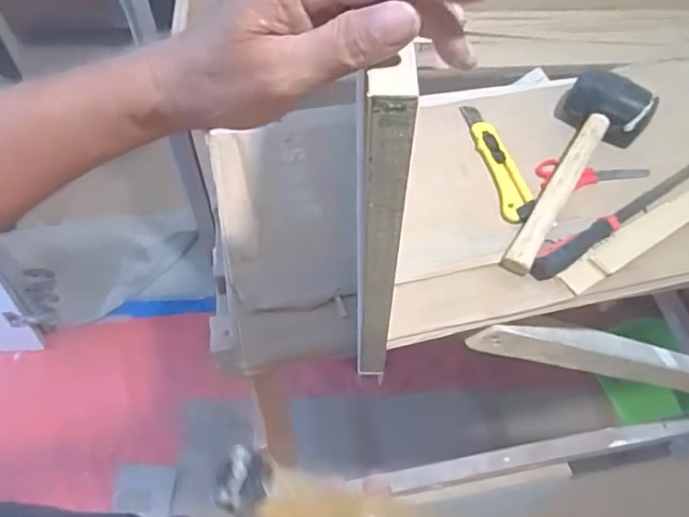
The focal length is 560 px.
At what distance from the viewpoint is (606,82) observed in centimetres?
62.2

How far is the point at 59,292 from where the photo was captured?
159.8 centimetres

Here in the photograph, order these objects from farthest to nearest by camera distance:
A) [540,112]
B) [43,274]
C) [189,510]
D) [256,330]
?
[43,274]
[189,510]
[540,112]
[256,330]

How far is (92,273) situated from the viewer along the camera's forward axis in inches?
63.47

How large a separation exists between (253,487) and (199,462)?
120.8 cm

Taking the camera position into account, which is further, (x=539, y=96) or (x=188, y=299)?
(x=188, y=299)

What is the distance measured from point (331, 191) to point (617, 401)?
1.11 m

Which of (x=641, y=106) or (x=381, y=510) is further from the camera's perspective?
(x=641, y=106)

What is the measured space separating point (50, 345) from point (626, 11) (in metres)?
1.51

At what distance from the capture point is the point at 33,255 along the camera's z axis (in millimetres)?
1547

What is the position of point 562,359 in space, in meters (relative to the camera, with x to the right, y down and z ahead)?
(0.244, 0.113, 0.622)

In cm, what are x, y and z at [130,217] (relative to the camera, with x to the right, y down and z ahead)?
(-60.5, -11.6, 157.8)

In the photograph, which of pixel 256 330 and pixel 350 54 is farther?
pixel 256 330

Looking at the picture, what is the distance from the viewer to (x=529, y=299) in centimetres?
55.0

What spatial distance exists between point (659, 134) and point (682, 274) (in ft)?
0.64

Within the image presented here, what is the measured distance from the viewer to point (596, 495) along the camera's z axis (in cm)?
144.3

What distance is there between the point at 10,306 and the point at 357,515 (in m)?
1.40

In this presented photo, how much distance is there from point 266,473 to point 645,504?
1456 millimetres

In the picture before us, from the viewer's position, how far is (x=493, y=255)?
0.58 meters

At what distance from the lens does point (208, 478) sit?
52.83 inches

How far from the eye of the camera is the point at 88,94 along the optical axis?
271mm

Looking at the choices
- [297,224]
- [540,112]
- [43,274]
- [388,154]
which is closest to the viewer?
[388,154]

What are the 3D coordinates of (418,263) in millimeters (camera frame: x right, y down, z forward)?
(75, 5, 566)
